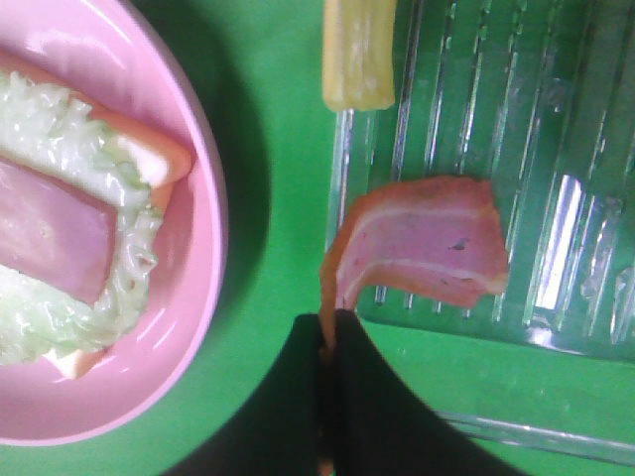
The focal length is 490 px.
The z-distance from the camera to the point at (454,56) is 17.1 cm.
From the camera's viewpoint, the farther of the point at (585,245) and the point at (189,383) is the point at (189,383).
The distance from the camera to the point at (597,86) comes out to 16.6 cm.
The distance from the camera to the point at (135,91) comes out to 18.2 cm.
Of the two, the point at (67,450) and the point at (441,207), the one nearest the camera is the point at (441,207).
